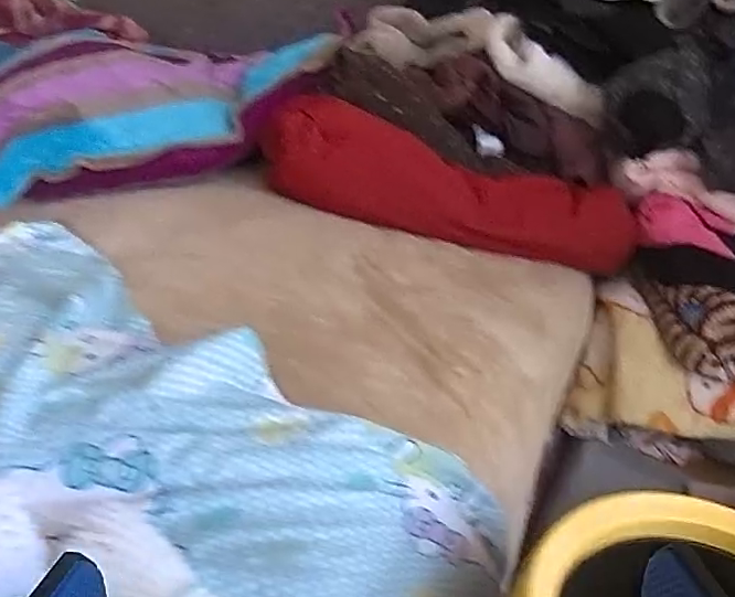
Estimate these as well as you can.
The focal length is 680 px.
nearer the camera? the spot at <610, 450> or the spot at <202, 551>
The spot at <202, 551>
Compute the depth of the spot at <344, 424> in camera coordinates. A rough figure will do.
15in
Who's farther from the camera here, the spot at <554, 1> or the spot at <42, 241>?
The spot at <554, 1>
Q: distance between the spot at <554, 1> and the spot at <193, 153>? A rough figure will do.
23in
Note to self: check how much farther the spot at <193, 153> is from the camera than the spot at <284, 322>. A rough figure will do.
11in
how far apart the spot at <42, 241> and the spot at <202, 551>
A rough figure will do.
17in
